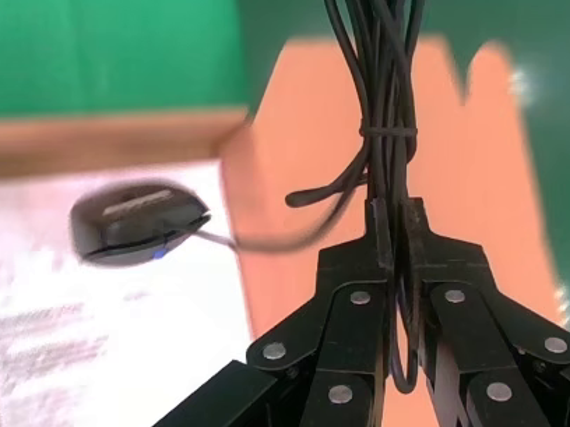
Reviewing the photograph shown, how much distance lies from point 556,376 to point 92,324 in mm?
311

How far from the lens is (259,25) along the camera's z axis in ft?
1.489

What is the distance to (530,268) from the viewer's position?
451mm

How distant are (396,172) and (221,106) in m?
0.298

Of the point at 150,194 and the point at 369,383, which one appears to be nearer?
the point at 369,383

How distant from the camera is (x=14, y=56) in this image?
368 millimetres

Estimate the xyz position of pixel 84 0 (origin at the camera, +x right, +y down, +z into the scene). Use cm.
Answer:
(-12.3, -13.2, 39.3)

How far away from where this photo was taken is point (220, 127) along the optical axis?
0.395 meters

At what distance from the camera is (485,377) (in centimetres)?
9.0

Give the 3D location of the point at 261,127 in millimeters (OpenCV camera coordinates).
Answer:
(-13, -55, 393)

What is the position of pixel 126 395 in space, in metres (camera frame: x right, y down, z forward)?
(-0.090, 0.105, 0.362)

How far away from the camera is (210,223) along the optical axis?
407mm

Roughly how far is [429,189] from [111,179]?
0.209 m

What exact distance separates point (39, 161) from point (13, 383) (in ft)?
0.392

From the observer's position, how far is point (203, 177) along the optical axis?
0.412 m

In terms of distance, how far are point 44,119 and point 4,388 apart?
15.0 cm

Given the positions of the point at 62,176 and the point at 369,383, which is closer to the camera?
the point at 369,383

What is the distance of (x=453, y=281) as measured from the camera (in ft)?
0.386

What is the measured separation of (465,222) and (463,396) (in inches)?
14.01

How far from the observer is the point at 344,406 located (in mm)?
88
